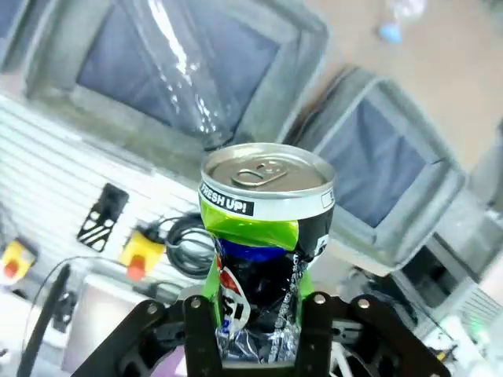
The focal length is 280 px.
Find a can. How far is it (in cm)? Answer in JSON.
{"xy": [266, 194], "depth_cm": 10.0}
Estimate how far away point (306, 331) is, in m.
0.090
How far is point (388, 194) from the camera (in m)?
0.469
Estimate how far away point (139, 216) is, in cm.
57.6
